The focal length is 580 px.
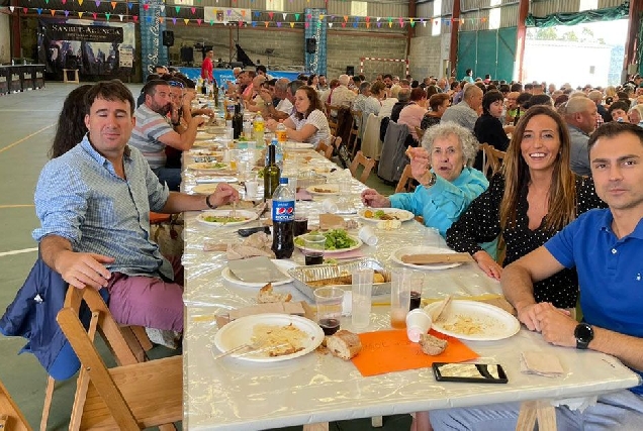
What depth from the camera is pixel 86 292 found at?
188 centimetres

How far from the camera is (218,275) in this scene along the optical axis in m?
2.01

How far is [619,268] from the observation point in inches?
69.6

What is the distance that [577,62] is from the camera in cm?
1766

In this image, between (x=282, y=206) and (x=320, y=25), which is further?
(x=320, y=25)

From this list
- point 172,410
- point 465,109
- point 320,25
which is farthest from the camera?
point 320,25

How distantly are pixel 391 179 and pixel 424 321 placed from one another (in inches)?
224

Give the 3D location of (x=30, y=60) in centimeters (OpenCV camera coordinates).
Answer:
(-1169, -626, 2352)

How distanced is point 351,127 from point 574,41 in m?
12.4

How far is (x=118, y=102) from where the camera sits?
8.38 feet

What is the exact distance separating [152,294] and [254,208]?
0.80 m

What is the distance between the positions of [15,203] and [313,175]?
3.86 meters

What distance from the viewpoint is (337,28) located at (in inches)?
977

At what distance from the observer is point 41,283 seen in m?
2.07

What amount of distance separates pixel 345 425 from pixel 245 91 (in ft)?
30.2

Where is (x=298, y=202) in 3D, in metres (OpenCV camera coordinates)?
(-0.12, -0.07, 3.11)

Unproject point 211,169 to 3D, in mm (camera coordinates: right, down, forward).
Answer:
(-754, -319, 4016)

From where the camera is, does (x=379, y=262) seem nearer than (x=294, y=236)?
Yes

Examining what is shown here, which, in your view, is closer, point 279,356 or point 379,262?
point 279,356

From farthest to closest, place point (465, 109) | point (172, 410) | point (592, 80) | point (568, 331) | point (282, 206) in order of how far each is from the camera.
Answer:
point (592, 80)
point (465, 109)
point (282, 206)
point (172, 410)
point (568, 331)

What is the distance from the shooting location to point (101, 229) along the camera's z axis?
2424 millimetres

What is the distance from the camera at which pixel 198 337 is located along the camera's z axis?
1540mm

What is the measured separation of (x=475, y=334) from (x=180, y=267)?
6.20 ft
